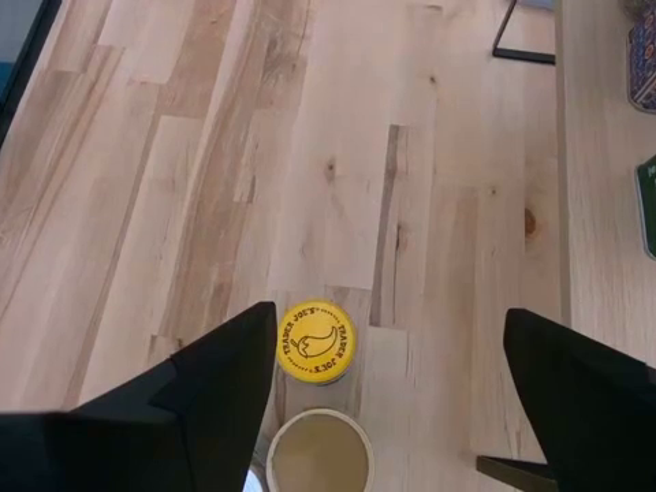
how far left or right do the fingers have to go to be in line with the yellow-lidded jar
Left by 1.3 in
What is the remaining forward travel for the fingers to reach the yellow-lidded jar?
About 5.0 in
Which one, up or down in the camera frame, makes the tool point straight at the yellow-lidded jar?
Down
